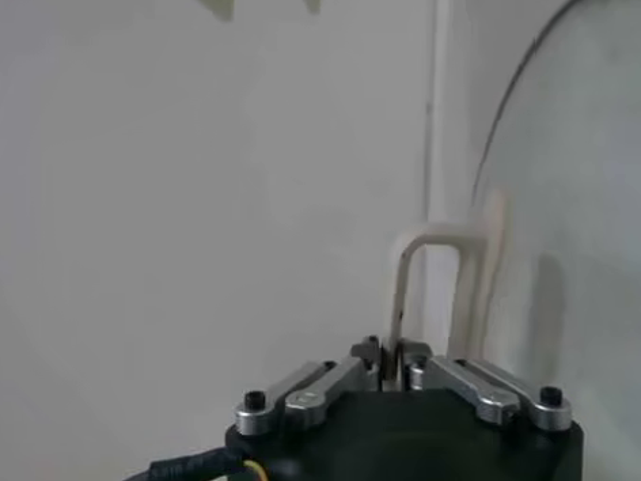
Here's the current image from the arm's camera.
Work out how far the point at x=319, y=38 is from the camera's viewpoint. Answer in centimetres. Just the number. 56
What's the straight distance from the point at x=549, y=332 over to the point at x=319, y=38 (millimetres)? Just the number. 476
